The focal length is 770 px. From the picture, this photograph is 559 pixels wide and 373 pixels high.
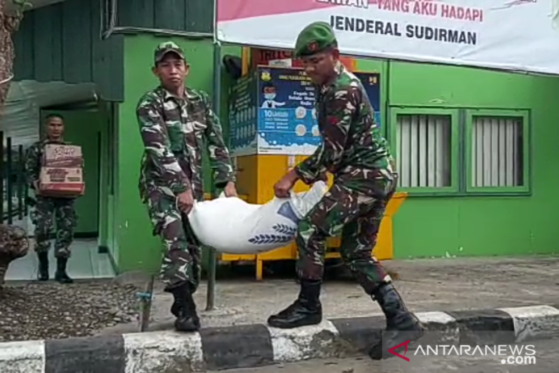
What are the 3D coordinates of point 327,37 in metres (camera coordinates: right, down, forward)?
(0.27, -0.83, 4.32)

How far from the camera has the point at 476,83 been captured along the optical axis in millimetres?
8820

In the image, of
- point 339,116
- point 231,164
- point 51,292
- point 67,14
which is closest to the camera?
point 339,116

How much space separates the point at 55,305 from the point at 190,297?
1.80 m

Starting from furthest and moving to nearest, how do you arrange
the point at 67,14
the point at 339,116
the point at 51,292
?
1. the point at 67,14
2. the point at 51,292
3. the point at 339,116

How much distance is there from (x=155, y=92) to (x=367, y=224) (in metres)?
1.51

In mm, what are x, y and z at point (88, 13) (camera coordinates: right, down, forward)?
(-1942, -1757, 7840)

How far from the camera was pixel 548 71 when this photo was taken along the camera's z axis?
6637mm

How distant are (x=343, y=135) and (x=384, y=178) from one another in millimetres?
348

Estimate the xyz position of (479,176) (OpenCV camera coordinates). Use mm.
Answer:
(2349, -123, 9062)

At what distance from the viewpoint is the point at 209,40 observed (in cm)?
760

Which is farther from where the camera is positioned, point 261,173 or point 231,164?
point 261,173

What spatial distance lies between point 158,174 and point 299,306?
45.3 inches

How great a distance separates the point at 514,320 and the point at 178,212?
233 centimetres

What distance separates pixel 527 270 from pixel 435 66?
2449 millimetres

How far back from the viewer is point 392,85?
852 centimetres

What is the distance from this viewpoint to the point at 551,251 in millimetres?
9117

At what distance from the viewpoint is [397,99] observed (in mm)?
8570

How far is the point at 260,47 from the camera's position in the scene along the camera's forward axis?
557cm

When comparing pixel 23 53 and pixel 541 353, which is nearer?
pixel 541 353

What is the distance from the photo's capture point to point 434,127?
29.2ft

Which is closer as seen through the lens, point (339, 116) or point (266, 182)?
point (339, 116)

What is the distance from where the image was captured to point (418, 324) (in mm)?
4531
